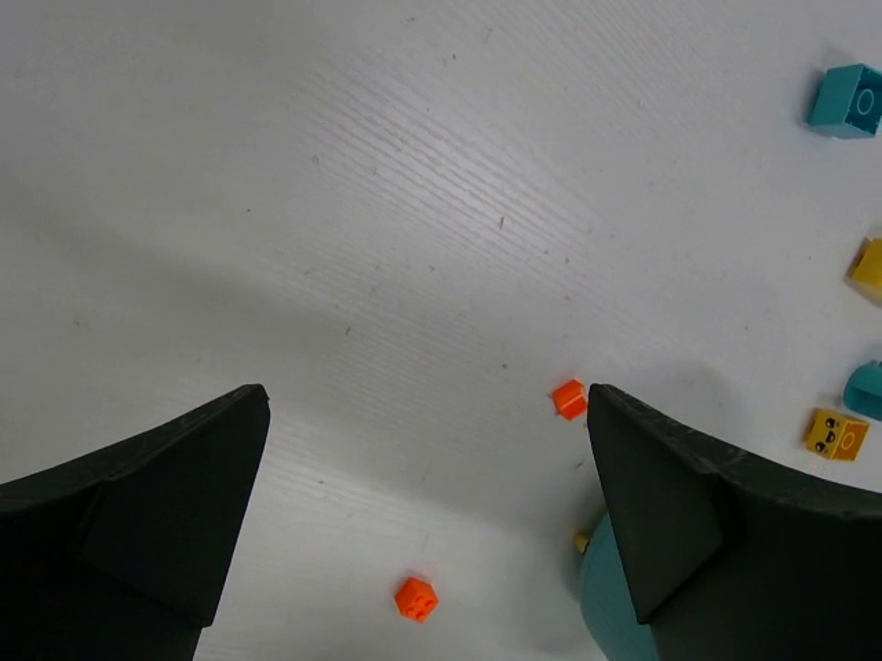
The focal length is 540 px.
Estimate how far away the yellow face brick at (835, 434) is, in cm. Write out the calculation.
True span ≈ 3.3 cm
Edges: (827, 459), (842, 414)
Span in pixels = √((842 − 827)² + (459 − 414)²) = 47 px
Depth = focal length × true span / span in pixels = 540 × 3.3 / 47 = 37.9 cm
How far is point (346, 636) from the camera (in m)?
0.29
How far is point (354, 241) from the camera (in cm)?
23.2
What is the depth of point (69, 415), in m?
0.21
